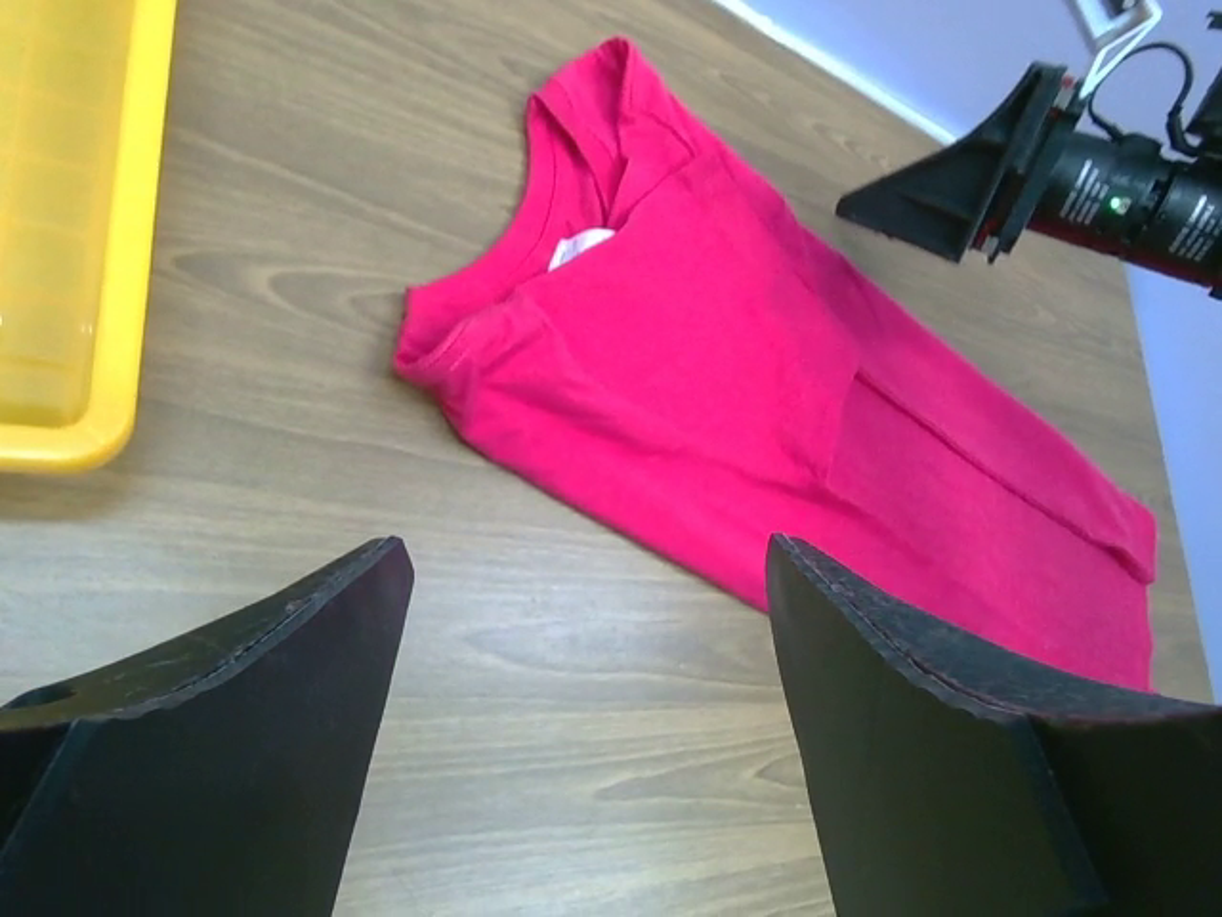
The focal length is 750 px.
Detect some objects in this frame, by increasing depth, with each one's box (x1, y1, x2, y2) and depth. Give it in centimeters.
yellow plastic bin: [0, 0, 176, 472]; 29.1 cm
pink shirt: [395, 40, 1155, 690]; 41.4 cm

